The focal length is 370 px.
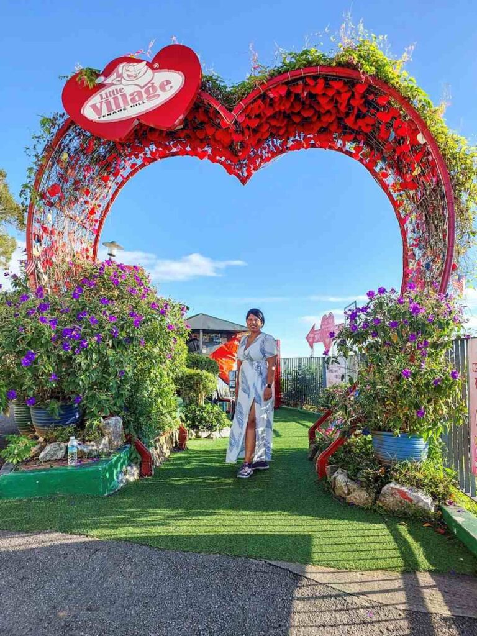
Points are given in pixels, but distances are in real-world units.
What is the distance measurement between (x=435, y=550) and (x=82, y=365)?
272 cm

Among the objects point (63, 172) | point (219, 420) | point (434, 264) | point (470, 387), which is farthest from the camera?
point (219, 420)

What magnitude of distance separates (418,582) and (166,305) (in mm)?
3194

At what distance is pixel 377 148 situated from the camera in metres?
3.86

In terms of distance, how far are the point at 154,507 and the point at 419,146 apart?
379 cm

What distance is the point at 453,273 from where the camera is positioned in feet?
11.0

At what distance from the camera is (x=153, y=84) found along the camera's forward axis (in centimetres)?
365

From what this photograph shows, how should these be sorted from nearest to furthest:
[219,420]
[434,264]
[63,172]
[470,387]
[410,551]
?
[410,551] → [470,387] → [434,264] → [63,172] → [219,420]

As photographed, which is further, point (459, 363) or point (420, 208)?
point (420, 208)

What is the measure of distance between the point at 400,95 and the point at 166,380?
3.61 metres

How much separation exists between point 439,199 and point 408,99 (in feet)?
3.04

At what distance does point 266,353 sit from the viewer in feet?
12.1

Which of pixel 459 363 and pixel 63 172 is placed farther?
pixel 63 172

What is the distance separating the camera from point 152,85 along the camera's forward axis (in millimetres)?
3652

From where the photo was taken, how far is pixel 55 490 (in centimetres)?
285

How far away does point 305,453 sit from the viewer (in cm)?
460

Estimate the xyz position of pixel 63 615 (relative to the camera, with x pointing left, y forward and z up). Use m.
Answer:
(0.73, 1.56, -1.24)

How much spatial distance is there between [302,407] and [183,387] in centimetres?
468

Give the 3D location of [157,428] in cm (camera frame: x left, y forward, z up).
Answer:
(87, 402, -119)

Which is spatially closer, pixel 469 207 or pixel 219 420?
pixel 469 207

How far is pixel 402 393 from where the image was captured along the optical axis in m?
2.84

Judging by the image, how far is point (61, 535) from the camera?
2.24 metres

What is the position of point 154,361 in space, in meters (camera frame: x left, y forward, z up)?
(0.87, 3.86, -0.44)
